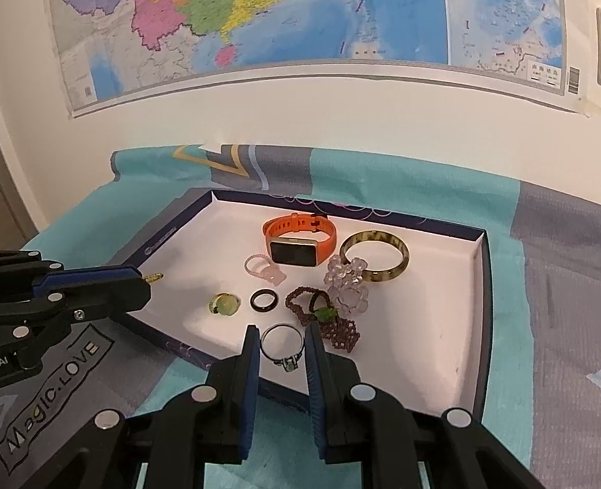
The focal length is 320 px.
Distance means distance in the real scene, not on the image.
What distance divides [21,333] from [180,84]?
1.463 ft

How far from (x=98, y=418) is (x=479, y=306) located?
0.236 metres

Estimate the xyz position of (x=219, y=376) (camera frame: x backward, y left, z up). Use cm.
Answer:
(-8.8, 2.4, -4.0)

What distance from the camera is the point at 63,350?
0.213 meters

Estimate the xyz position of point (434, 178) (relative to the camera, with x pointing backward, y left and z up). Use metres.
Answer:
(-0.327, -0.151, 0.075)

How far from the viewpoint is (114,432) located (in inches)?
2.21

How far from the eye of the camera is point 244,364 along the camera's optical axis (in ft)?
0.302

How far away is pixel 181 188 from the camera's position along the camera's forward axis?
458 mm

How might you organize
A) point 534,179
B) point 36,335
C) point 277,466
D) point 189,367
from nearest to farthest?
point 36,335 → point 277,466 → point 189,367 → point 534,179

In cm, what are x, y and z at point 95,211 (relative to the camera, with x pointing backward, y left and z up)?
(-43.0, 32.8, 5.7)

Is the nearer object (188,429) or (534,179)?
(188,429)

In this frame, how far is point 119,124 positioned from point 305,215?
469mm

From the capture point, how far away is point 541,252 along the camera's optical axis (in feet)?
0.820

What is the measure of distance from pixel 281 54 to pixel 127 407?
392 millimetres

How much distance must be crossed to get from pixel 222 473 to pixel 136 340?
13.4 cm

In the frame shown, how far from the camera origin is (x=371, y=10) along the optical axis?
0.261m

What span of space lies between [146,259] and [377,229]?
0.224m

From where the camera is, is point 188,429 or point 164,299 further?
point 164,299

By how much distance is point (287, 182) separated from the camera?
0.415 meters

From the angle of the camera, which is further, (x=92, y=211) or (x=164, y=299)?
(x=92, y=211)

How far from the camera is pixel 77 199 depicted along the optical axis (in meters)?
0.794

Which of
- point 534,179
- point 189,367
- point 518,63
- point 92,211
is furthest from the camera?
point 92,211

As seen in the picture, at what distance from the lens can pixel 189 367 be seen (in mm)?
204
